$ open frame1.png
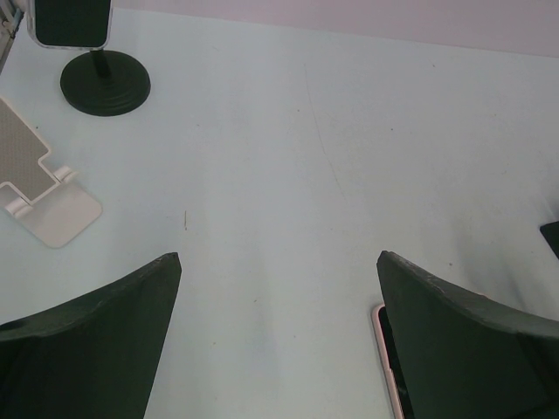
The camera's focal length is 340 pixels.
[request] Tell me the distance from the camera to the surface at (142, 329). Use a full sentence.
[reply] The distance from the camera to the surface at (142, 329) comes out to 11.0 centimeters.
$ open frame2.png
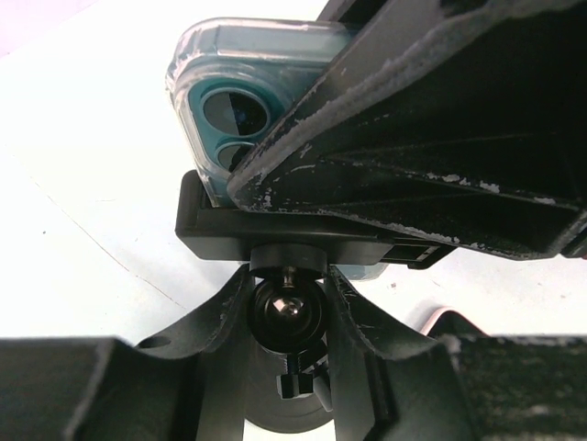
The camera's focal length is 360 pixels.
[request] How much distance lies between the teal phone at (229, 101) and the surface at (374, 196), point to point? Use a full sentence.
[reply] The vector from the teal phone at (229, 101) to the surface at (374, 196) has a length of 4.2 centimeters.
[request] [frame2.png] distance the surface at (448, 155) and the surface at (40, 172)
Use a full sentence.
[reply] As the crow flies, the surface at (448, 155) to the surface at (40, 172) is 37.9 centimeters.
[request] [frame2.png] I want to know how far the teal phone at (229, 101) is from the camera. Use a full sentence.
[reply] In camera coordinates, the teal phone at (229, 101) has a depth of 8.6 centimeters.
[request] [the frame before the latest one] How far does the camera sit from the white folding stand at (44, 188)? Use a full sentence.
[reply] The range from the camera to the white folding stand at (44, 188) is 33.9 centimeters.
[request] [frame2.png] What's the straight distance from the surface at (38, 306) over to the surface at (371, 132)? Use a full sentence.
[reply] The surface at (38, 306) and the surface at (371, 132) sit about 32.3 centimeters from each other.
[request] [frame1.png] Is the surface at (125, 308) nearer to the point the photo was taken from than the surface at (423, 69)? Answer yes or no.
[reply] yes
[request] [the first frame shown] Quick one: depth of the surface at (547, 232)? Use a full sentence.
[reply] The distance from the camera to the surface at (547, 232) comes out to 49.1 centimeters.
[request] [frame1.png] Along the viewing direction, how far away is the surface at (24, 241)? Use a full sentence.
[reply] The camera sees the surface at (24, 241) at a depth of 35.9 centimeters.
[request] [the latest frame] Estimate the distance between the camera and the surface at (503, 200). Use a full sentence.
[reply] Seen from the camera, the surface at (503, 200) lies at a depth of 8.2 centimeters.
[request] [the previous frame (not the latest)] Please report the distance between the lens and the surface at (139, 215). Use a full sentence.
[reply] The camera is separated from the surface at (139, 215) by 39.6 centimeters.
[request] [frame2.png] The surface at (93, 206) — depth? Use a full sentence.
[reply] Relative to the camera, the surface at (93, 206) sits at a depth of 32.2 centimeters.
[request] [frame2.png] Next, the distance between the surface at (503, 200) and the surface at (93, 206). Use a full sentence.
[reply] The vector from the surface at (503, 200) to the surface at (93, 206) has a length of 33.4 centimeters.
